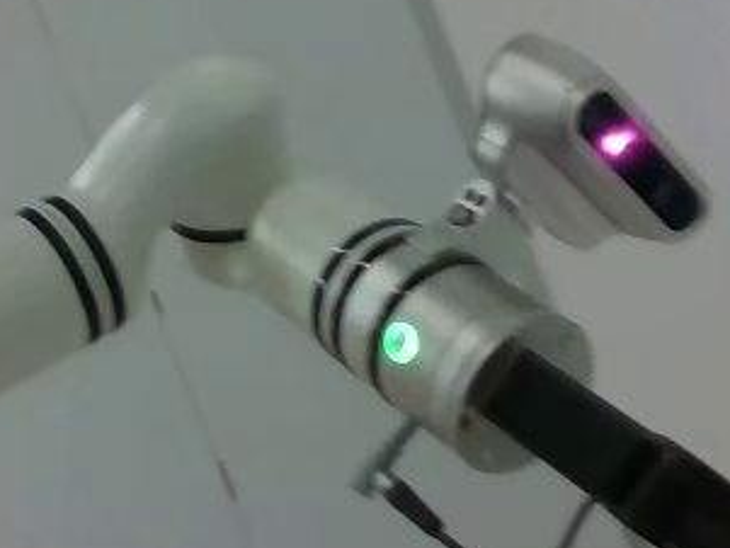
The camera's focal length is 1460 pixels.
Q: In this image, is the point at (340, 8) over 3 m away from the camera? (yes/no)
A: No.
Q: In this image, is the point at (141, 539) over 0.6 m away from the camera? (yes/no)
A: Yes.
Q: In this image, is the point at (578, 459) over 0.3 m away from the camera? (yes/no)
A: Yes.
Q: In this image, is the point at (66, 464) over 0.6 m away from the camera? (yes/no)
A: Yes.
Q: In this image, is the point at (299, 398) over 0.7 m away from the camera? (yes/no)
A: Yes.
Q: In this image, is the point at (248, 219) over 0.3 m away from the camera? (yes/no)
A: Yes.
